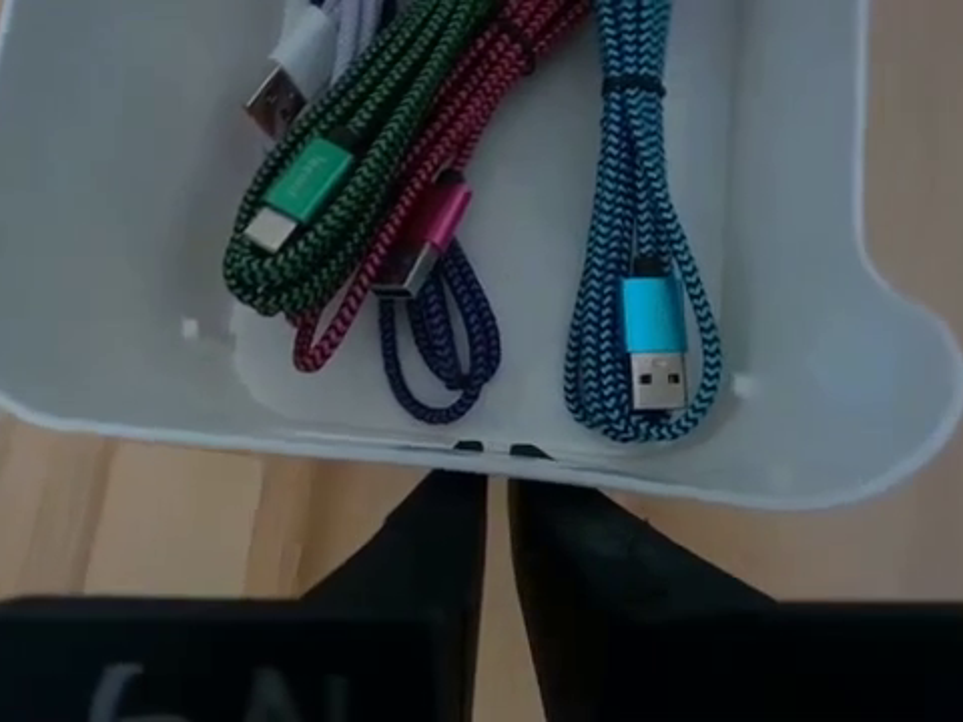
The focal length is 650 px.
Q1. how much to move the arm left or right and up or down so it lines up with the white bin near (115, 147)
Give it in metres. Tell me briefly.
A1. Roughly 0.075 metres to the left and 0.053 metres up.

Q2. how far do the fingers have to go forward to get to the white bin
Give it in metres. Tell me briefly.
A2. 0.035 metres more.

